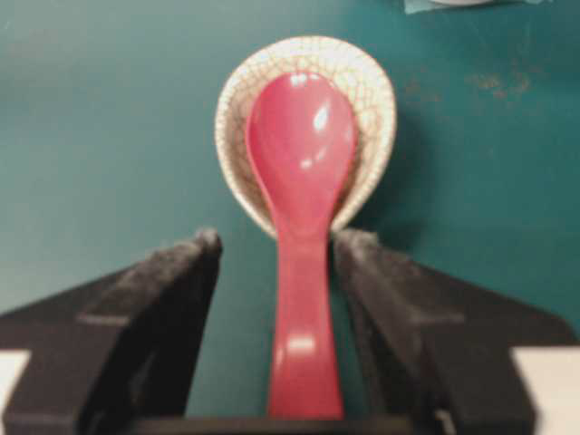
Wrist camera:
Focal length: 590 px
<question>What is the depth value of the surface at (115, 118)? A rough figure will do. Write numbers in words.</question>
<answer>Twenty-six centimetres</answer>
<question>distance camera the surface at (402, 96)
A rough figure will do. Write numbers in words.</question>
<answer>Twenty-five centimetres</answer>
<question>How far is it from the surface at (328, 50) over to the surface at (402, 96)? A rough figure will do. Write numbers in words.</question>
<answer>Four centimetres</answer>
<question>please estimate depth for the surface at (328, 50)
A rough figure will do. Write numbers in words.</question>
<answer>Twenty-two centimetres</answer>
